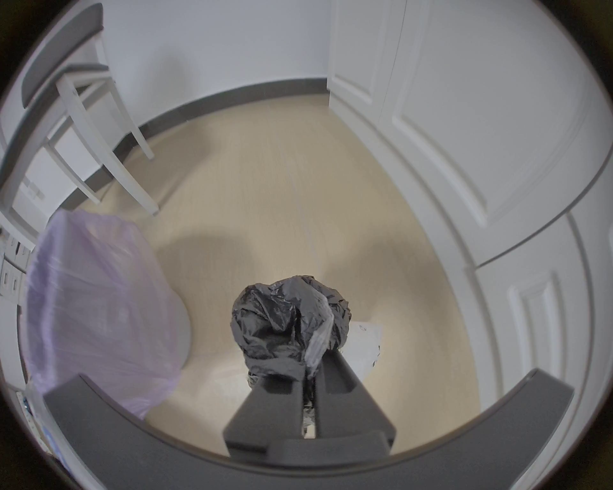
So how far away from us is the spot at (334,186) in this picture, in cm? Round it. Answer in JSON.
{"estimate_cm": 37}

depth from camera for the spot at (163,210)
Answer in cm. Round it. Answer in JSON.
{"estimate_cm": 34}

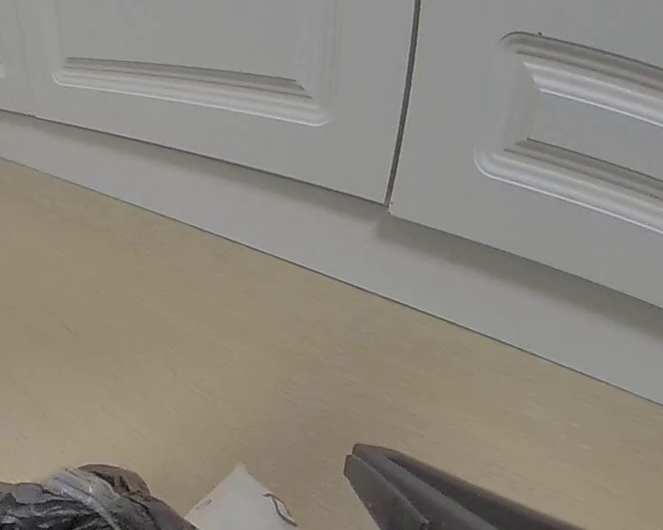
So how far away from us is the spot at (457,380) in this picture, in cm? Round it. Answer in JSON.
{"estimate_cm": 32}

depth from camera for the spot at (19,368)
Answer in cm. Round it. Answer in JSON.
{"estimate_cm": 24}

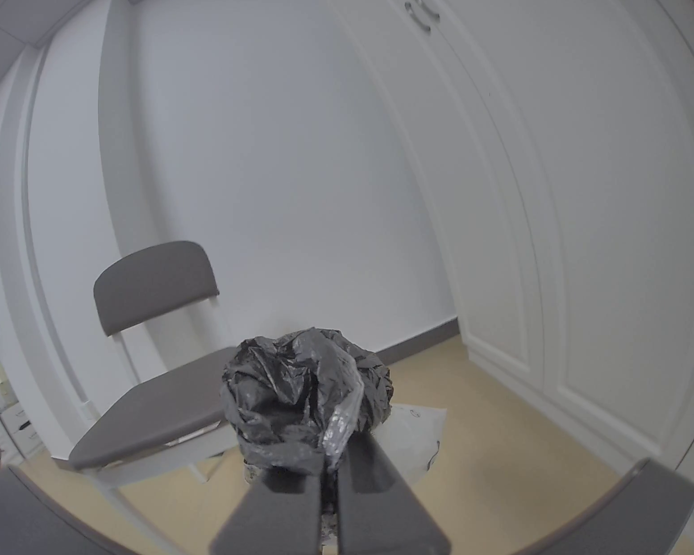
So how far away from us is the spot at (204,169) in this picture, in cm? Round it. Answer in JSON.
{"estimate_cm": 83}

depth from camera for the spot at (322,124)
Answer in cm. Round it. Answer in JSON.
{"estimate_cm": 87}

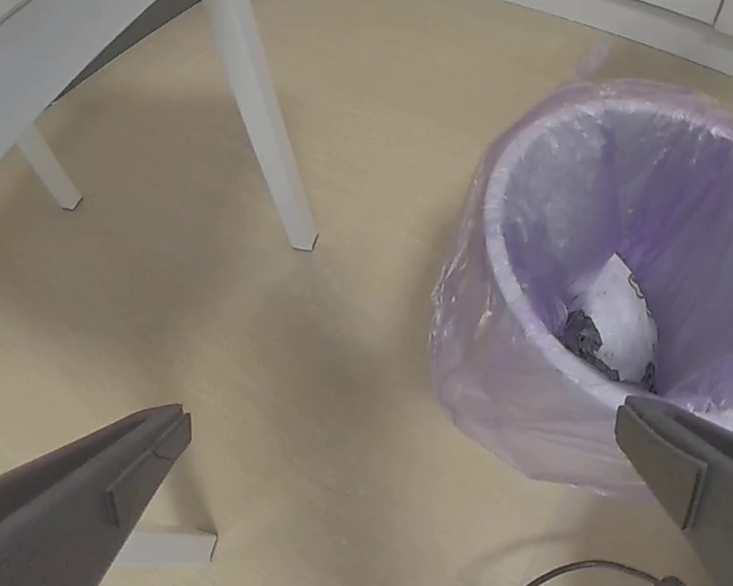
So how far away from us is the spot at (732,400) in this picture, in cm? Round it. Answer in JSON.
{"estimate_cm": 20}

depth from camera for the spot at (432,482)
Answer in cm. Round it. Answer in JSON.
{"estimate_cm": 41}

